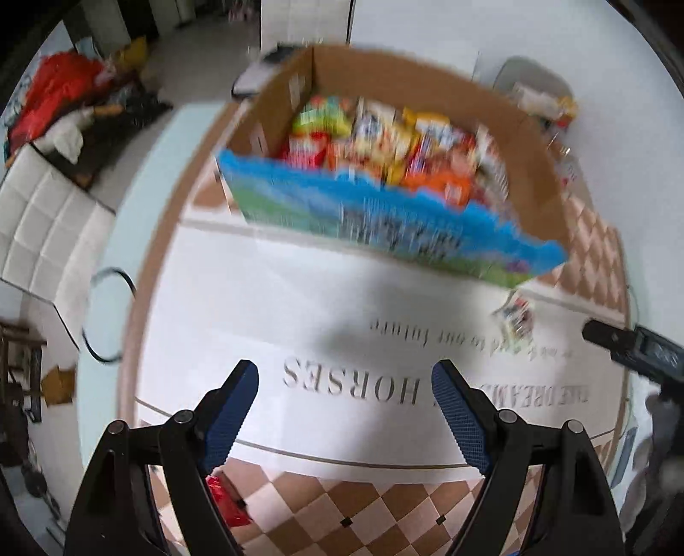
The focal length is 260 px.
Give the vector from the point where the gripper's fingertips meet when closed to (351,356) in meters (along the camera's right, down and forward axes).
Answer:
(0.008, 0.030, 0.119)

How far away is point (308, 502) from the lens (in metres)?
0.210

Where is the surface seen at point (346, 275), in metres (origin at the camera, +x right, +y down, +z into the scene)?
(0.003, -0.015, 0.267)

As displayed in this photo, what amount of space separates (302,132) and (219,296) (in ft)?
0.715

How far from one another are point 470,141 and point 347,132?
6.52 inches

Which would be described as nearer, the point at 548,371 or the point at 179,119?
the point at 548,371

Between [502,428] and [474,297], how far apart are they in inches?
9.32

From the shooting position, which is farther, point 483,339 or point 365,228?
point 483,339

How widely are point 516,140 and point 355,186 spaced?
1.034ft

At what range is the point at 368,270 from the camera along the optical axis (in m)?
0.270

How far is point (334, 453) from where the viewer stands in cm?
22.6

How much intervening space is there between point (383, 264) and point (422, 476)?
0.239 meters

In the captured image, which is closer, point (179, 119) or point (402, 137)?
point (402, 137)

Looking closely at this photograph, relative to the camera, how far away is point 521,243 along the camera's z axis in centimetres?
17.0

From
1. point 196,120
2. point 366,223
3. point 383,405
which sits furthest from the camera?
point 196,120

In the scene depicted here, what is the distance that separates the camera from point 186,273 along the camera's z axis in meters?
0.253

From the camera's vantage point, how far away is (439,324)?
0.264 meters

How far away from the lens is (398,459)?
0.750 ft

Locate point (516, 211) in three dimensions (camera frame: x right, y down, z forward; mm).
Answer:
(228, -103, 282)

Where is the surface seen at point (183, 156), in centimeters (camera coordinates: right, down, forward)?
(-23.1, -19.1, 29.0)

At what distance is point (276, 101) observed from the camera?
229mm

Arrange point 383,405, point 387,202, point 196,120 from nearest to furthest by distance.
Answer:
1. point 387,202
2. point 383,405
3. point 196,120

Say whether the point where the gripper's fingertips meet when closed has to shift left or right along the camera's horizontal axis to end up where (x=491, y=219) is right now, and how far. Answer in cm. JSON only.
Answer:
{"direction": "right", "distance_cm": 10.6}

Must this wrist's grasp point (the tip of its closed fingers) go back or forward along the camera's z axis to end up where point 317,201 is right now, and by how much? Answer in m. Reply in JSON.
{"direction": "forward", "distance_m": 0.061}

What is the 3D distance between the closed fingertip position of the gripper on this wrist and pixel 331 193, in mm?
114

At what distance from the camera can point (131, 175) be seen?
40.68 inches

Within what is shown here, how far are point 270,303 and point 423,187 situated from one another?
187 millimetres
